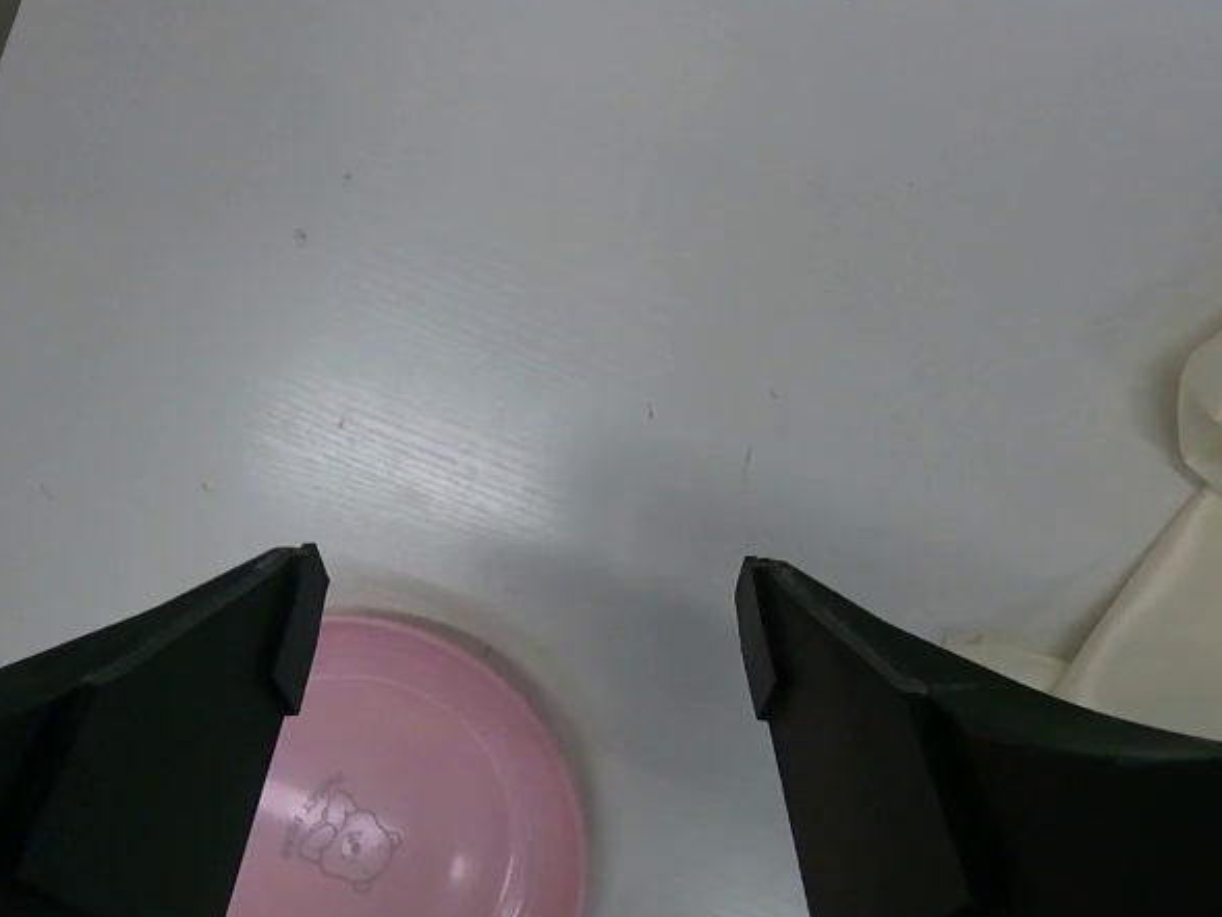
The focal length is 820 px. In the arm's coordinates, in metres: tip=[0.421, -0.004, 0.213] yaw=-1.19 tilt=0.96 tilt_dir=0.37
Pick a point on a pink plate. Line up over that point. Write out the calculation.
Pink plate: pixel (418, 839)
Where the gripper would land: (539, 557)
Gap right in the image ≈ -0.050 m
Gap up in the image ≈ -0.119 m
Image right, in the arm's axes = (cos(yaw), sin(yaw)) = (cos(-1.19), sin(-1.19)) = (0.372, -0.928)
Image up, in the arm's axes = (-sin(yaw), cos(yaw)) = (0.928, 0.372)
Move = gap right · image right + gap up · image up = -0.050 · (0.372, -0.928) + (-0.119) · (0.928, 0.372) = (-0.129, 0.002) m
Target = tip + move = (0.421, -0.004) + (-0.129, 0.002) = (0.292, -0.002) m
Length of the move = √((-0.129)² + 0.002²) = 0.129 m
Already lined up (within 0.02 m)? 0.129 ≥ 0.02, so no
